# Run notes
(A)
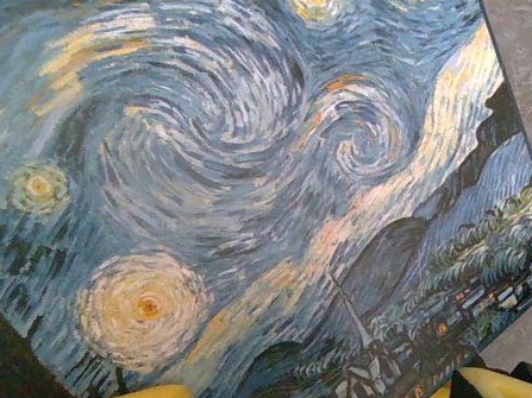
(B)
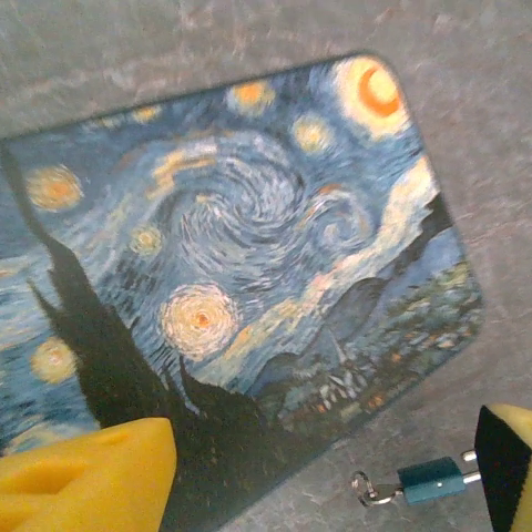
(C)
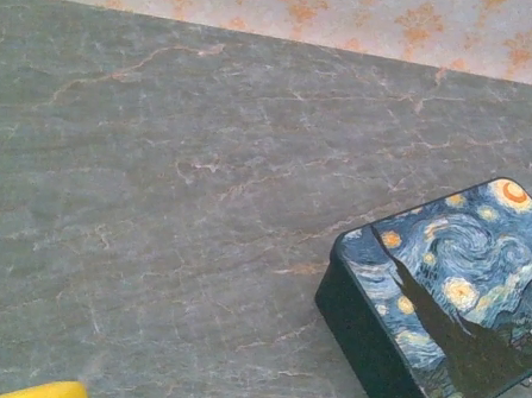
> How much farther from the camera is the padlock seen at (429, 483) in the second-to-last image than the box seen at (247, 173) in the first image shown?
7.4 cm
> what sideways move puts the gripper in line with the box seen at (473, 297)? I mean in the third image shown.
9.8 cm right
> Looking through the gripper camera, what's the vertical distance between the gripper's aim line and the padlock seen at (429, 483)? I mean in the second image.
8.0 cm down
